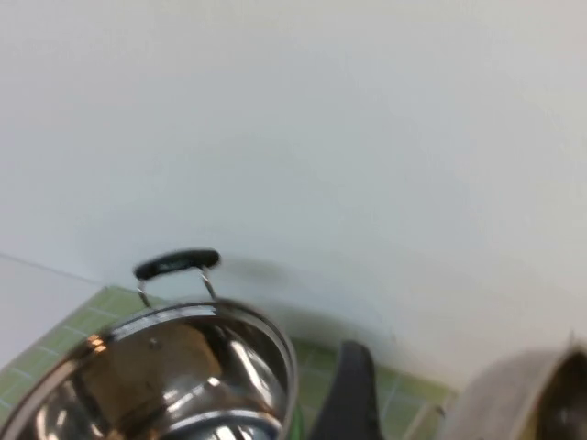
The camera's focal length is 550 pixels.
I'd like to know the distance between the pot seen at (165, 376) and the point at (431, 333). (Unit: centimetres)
around 24.5cm
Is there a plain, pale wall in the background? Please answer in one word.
Yes
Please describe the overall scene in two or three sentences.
A shiny metal pot with a dark handle stands at the lower left, in front of a plain, pale wall. Green tiling runs along the base of the wall. Blurred dark and light objects appear in the foreground at the bottom centre and lower right.
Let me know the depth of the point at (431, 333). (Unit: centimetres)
around 48.2cm
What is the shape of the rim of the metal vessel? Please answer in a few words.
Round, seen as an oval
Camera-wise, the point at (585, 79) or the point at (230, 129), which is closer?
the point at (585, 79)
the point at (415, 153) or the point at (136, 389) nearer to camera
the point at (415, 153)
